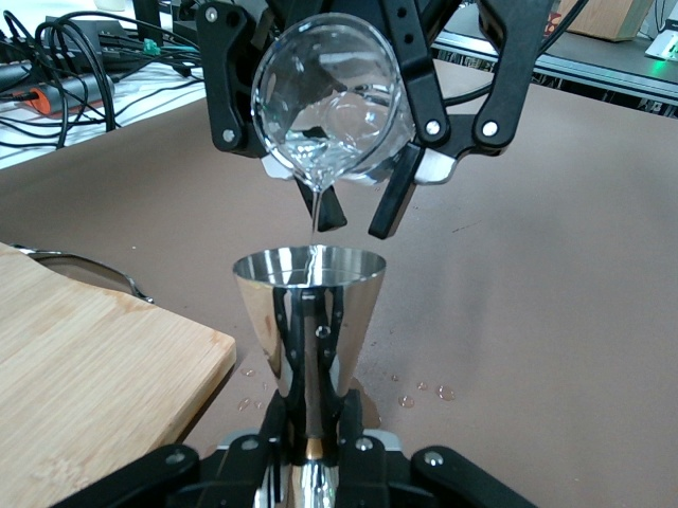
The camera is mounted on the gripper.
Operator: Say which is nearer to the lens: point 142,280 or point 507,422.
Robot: For point 142,280 versus point 507,422, closer to the camera is point 507,422.
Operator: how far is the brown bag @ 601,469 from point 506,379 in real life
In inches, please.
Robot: No brown bag in view, so I can't say.
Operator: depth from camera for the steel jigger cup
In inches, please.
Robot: The camera is separated from the steel jigger cup by 4.2 inches.
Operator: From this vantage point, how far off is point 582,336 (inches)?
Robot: From where the picture was taken, point 582,336 is about 12.1 inches away.
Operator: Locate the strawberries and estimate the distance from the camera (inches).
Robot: I can't spot any strawberries.
